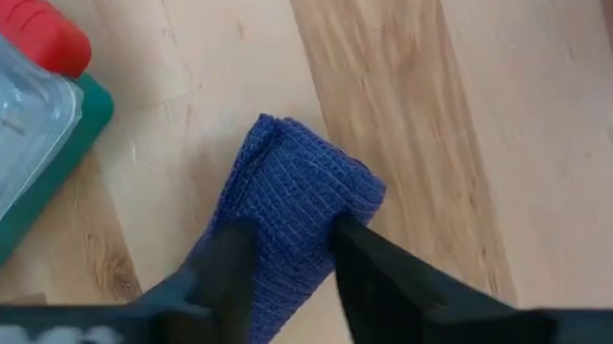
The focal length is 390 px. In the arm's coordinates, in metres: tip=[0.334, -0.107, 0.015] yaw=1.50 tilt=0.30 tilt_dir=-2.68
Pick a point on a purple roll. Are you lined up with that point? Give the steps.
Purple roll: pixel (289, 217)
Going straight down, the gripper lands at: (298, 232)
Error right in the image ≈ -0.002 m
Error up in the image ≈ 0.004 m
Image right, in the arm's axes = (cos(yaw), sin(yaw)) = (cos(1.50), sin(1.50)) = (0.071, 0.997)
Image up, in the arm's axes = (-sin(yaw), cos(yaw)) = (-0.997, 0.071)
Move = error right × image right + error up × image up = -0.002 × (0.071, 0.997) + 0.004 × (-0.997, 0.071) = (-0.004, -0.002) m
New position = tip + move = (0.334, -0.107) + (-0.004, -0.002) = (0.330, -0.109) m
Distance to move = √((-0.004)² + (-0.002)²) = 0.004 m
Lined up (within 0.02 m)? 0.004 < 0.02, so yes
